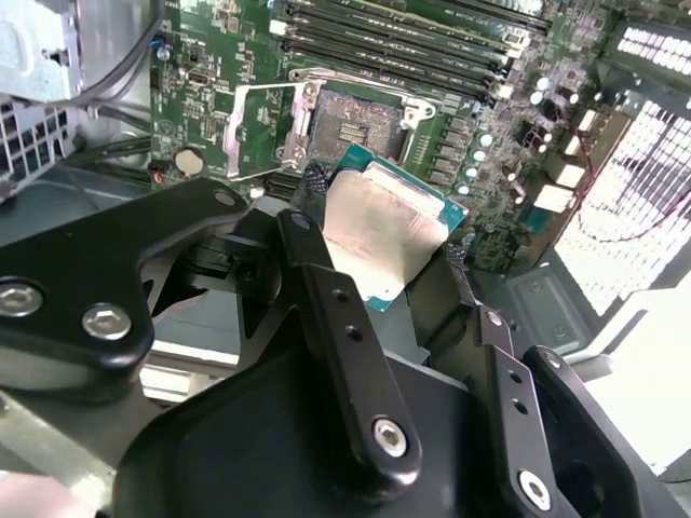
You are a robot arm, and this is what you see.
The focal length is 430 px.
Taking 15 centimetres as the threshold, is the cpu cover at pixel <260, 130> beyond it from the camera?
Answer: Yes
How far from the camera would you say point <307, 68> is? Round it. Write numbers in words.
Answer: Twenty-eight centimetres
distance from camera to point <400, 251>? Round it. Write numbers in words.
Answer: Fifteen centimetres
I'm wondering how far the cpu cover at pixel <260, 130> is from point <559, 309>. Round it. Write numbers in words.
Answer: Twenty-four centimetres
